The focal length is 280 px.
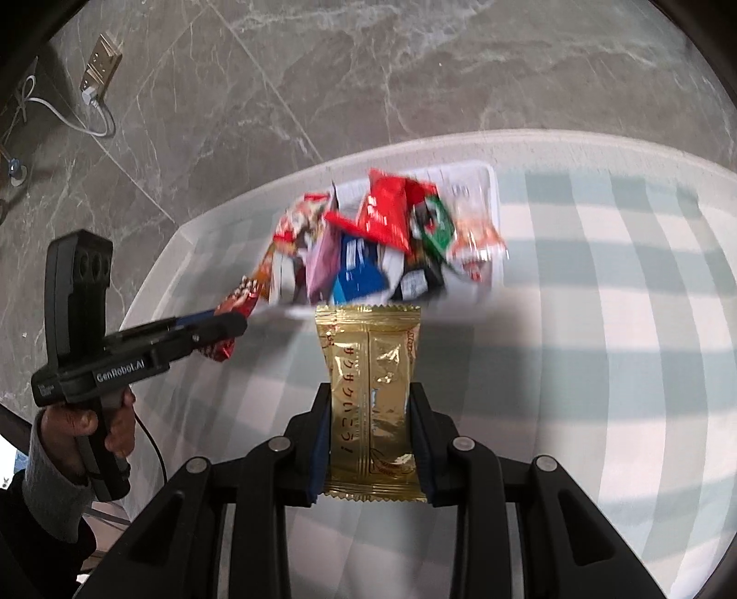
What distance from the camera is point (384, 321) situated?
0.127 meters

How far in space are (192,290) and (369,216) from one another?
1.341 feet

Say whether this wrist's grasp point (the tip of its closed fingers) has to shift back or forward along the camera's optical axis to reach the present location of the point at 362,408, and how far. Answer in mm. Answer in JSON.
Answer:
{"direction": "back", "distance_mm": 23}

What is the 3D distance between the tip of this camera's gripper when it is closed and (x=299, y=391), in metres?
0.135

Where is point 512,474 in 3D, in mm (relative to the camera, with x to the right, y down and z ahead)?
(44, 48, 68)

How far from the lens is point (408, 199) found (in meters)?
0.239

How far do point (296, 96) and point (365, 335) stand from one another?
1.043 feet

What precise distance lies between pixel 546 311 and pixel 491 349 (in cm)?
5.5

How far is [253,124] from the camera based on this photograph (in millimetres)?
300

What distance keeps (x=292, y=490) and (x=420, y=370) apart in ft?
0.511

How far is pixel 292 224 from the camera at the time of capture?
0.269 metres

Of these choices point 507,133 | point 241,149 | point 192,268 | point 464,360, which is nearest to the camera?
point 464,360

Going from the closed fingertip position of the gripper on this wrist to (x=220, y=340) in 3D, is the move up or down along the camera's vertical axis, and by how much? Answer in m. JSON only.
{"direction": "up", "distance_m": 0.020}

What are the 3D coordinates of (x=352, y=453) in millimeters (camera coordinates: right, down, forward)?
(-6, 53, 100)

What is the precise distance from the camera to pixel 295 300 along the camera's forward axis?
0.287 m

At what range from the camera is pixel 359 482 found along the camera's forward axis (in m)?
0.097

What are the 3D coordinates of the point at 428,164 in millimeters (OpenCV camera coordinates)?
(71, -182, 293)

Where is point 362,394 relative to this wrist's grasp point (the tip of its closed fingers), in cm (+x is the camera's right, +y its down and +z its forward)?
(-0.4, -0.6, -2.1)

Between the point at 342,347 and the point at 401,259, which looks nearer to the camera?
the point at 342,347

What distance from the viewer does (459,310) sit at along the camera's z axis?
8.66 inches

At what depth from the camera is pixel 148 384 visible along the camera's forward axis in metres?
0.380

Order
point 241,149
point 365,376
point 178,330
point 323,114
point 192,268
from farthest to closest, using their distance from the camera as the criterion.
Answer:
point 192,268 → point 241,149 → point 323,114 → point 178,330 → point 365,376

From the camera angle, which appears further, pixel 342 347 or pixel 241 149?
pixel 241 149

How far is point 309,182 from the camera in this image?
367mm

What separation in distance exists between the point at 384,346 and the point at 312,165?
339 millimetres

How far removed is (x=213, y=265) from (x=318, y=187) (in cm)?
25.0

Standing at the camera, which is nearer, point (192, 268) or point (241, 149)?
point (241, 149)
